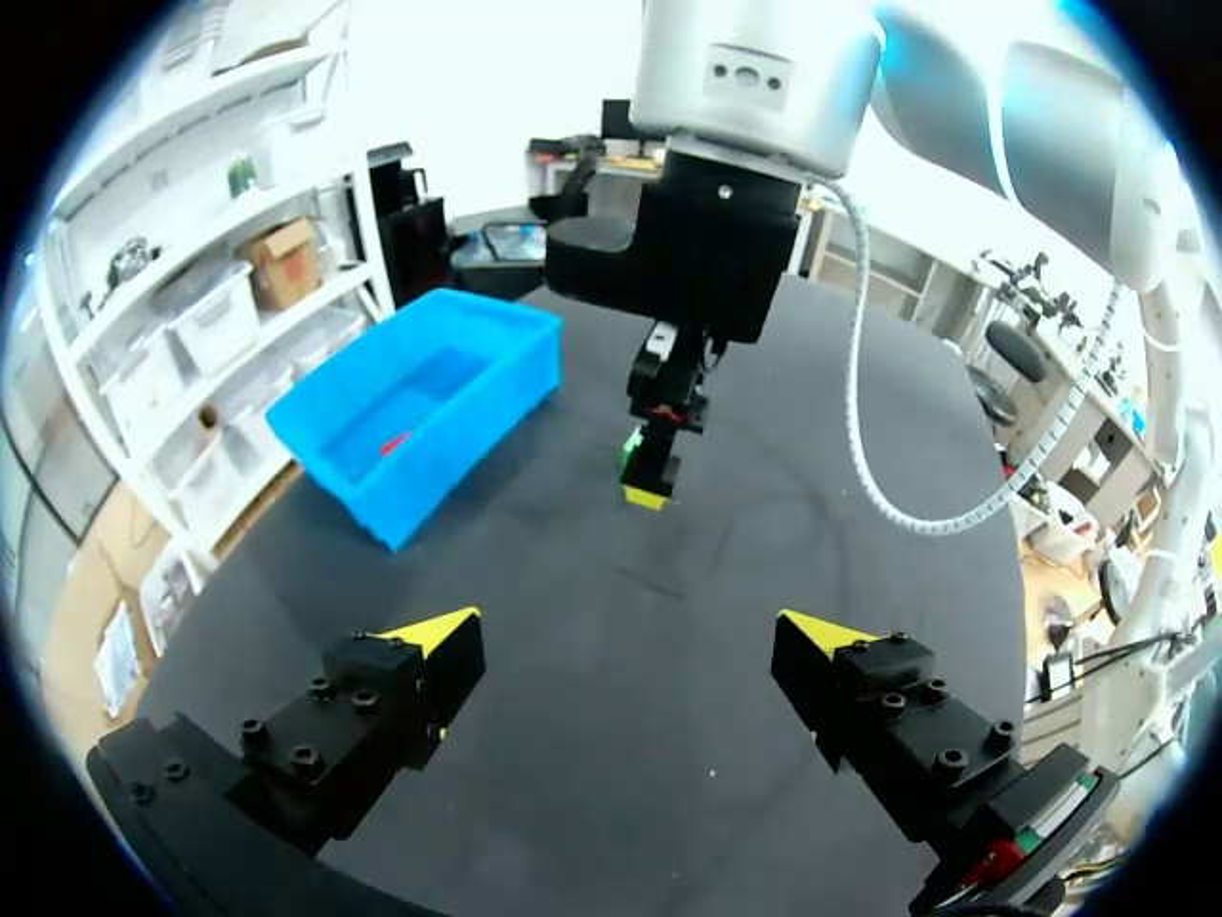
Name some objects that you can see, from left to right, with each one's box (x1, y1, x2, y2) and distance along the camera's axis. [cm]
- blue plastic bin: [267, 290, 561, 550]; 32.4 cm
- white storage bin: [277, 306, 367, 378]; 107.3 cm

